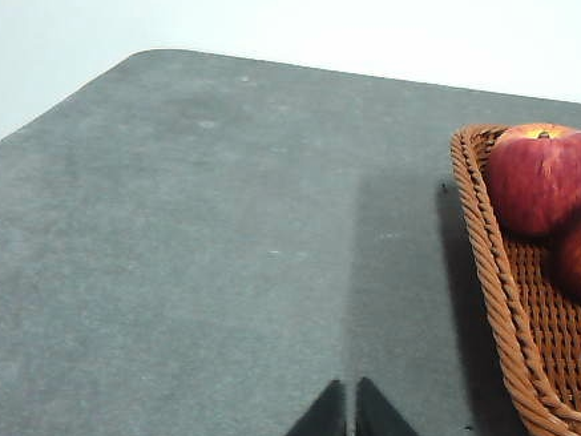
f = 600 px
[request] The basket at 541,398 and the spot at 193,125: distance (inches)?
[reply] 16.0
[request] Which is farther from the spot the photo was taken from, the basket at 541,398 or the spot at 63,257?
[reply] spot at 63,257
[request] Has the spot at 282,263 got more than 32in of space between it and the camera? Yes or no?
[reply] no
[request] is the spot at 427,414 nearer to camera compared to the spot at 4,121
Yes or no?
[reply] yes
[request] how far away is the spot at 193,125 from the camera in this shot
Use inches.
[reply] 21.2
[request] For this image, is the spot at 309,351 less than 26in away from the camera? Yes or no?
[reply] yes
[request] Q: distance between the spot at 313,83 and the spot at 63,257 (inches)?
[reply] 15.5
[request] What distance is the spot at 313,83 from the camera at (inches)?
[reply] 26.6
